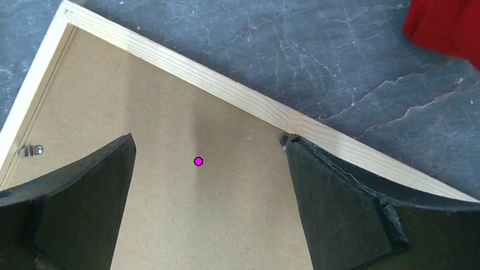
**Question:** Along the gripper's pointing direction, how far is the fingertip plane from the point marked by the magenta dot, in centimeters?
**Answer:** approx. 2.1 cm

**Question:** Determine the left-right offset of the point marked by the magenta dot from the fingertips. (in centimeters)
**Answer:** left by 0.9 cm

